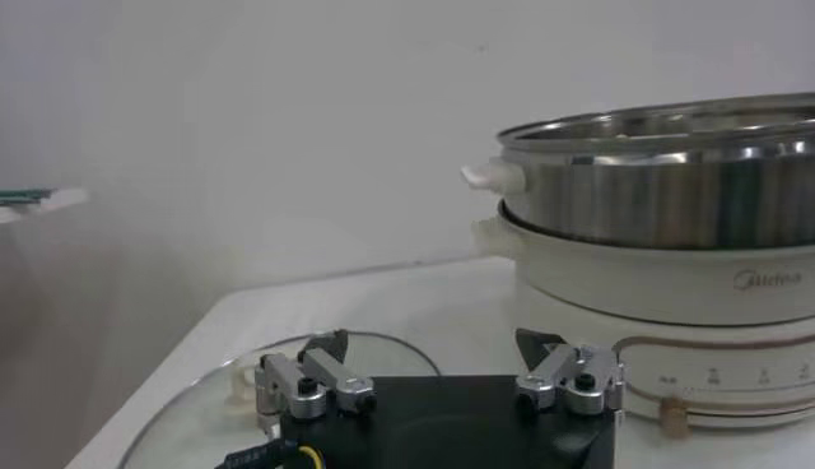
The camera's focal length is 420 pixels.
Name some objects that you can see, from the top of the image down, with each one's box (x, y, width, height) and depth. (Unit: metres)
stainless steel steamer pot: [464, 93, 351, 157], 0.241 m
white electric cooker: [462, 94, 353, 341], 0.264 m

